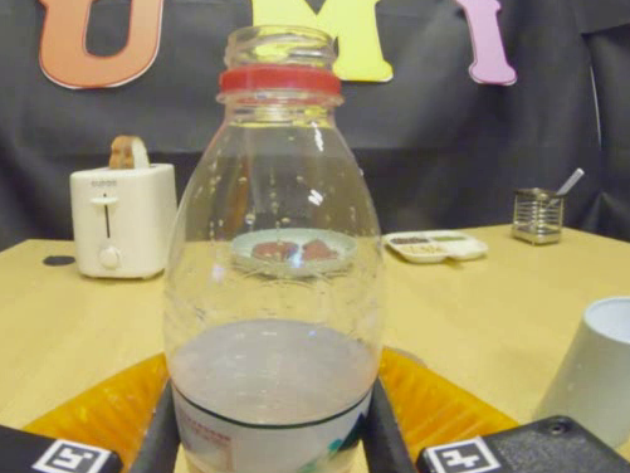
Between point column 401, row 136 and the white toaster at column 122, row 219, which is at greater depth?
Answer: Point column 401, row 136.
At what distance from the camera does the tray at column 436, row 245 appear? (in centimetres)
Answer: 65.1 centimetres.
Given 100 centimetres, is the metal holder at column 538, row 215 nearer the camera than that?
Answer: Yes.
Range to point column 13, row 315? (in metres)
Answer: 0.341 metres.
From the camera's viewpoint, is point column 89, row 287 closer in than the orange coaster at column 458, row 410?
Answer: No.
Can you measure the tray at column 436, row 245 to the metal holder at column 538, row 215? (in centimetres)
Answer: 23.4 centimetres.
